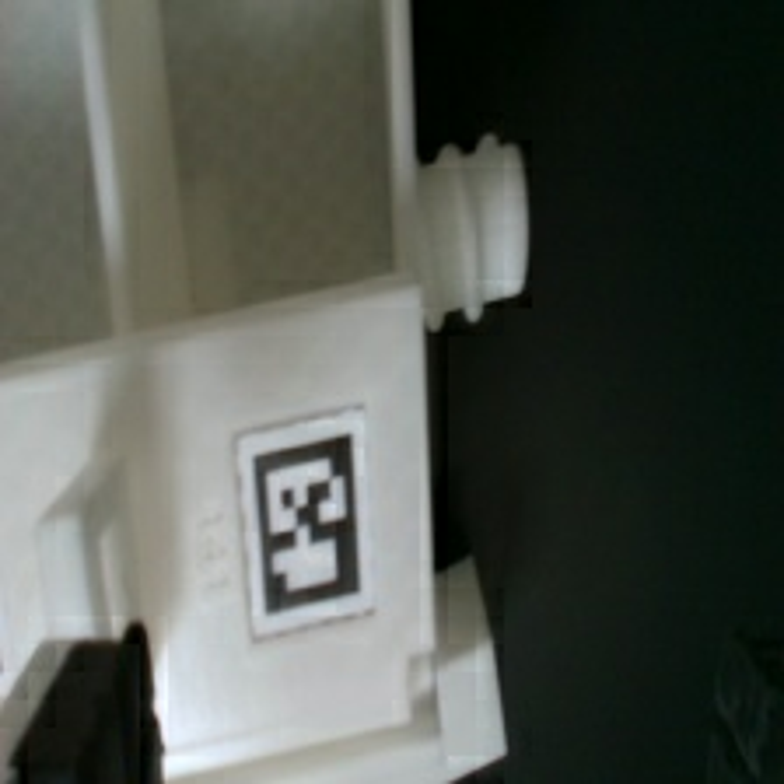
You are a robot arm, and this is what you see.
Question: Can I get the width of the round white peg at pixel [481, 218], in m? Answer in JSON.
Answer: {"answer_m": 0.025}

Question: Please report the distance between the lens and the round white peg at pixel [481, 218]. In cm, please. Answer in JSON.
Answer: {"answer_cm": 12.3}

